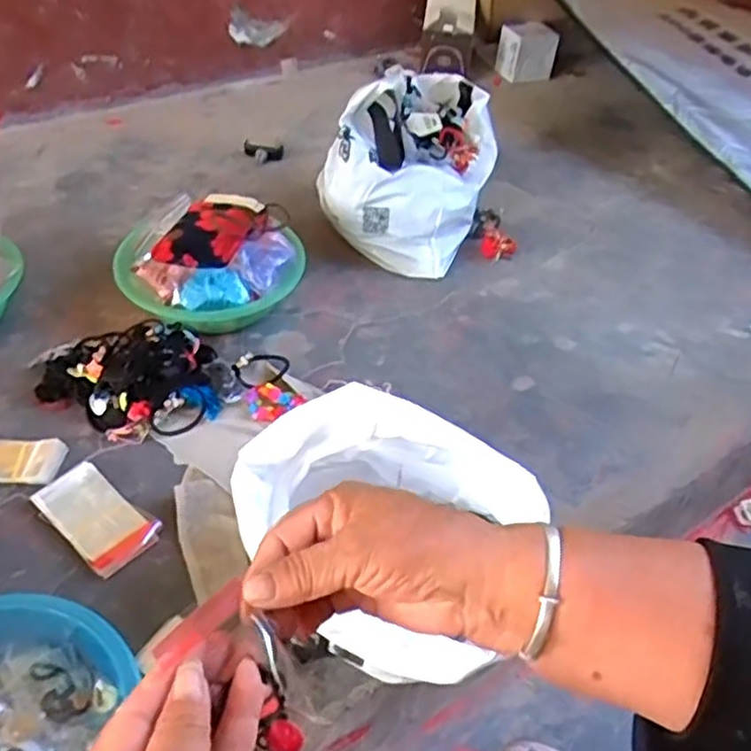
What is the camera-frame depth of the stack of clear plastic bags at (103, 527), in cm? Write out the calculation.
Edge pixels: (62, 475), (136, 557)
Actual size parallel to the image plane ≈ 11.1 cm
Size in pixels = √((136 − 62)² + (557 − 475)²) = 110 px
Focal length ≈ 710 px
Depth = focal length × actual size / size in pixels = 710 × 11.1 / 110 = 71.6 cm
